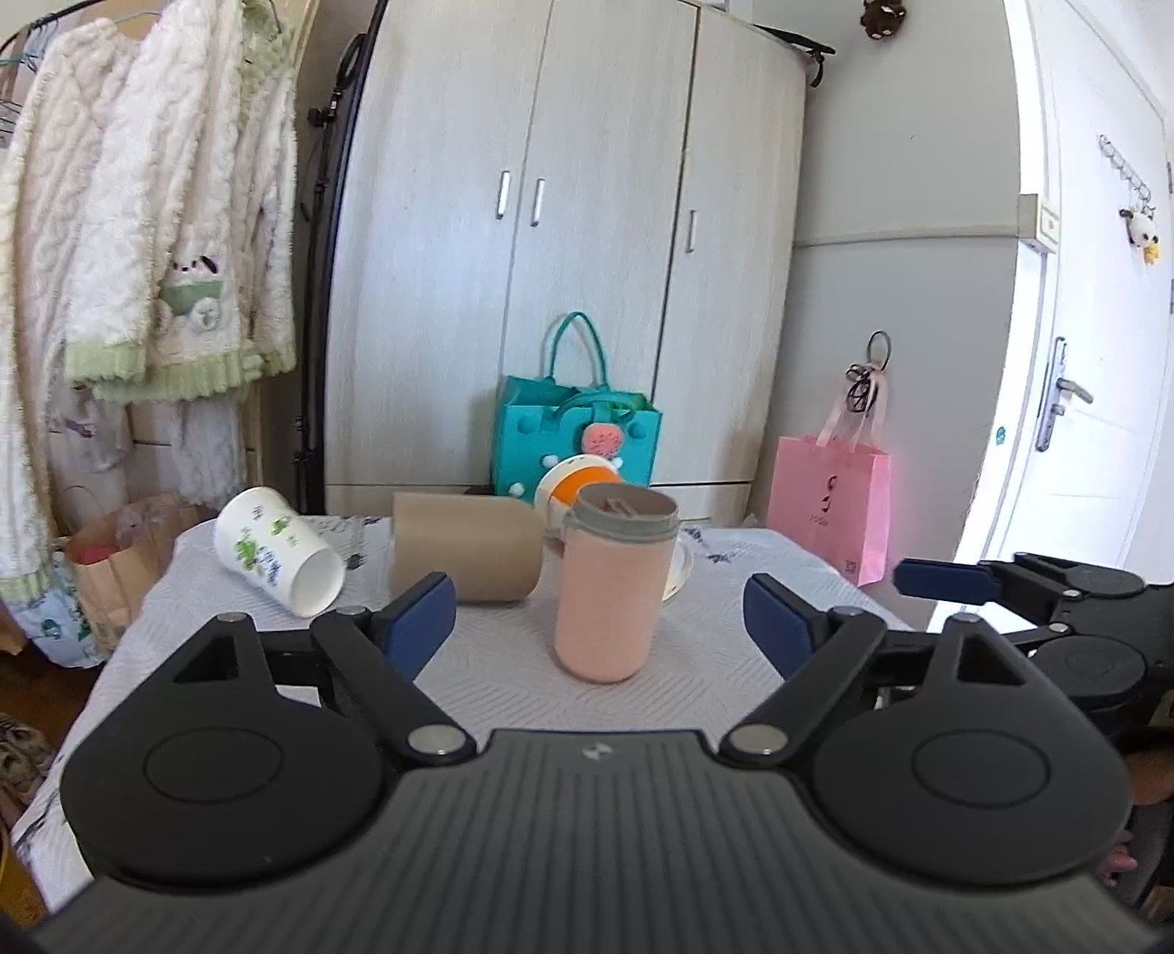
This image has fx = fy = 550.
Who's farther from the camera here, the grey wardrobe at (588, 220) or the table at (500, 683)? grey wardrobe
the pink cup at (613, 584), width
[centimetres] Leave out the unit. 5.9
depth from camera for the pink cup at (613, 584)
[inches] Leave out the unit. 11.3
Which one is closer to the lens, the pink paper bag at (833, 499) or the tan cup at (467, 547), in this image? tan cup
